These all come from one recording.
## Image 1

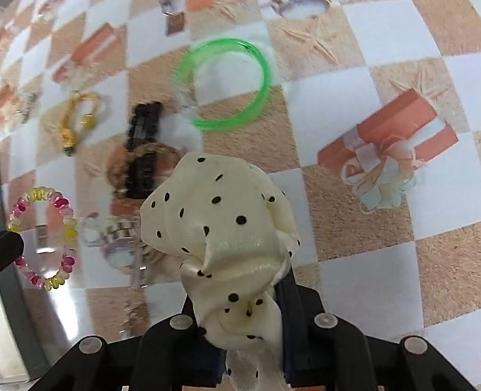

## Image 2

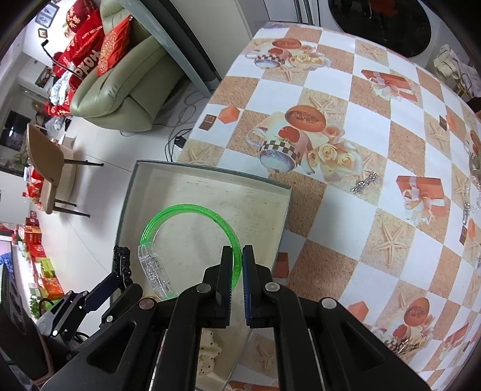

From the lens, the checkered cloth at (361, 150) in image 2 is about 17.5cm away.
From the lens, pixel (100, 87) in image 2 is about 59.3cm away.
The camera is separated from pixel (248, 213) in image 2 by 20.5cm.
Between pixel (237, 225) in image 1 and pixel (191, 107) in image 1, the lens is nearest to pixel (237, 225) in image 1.
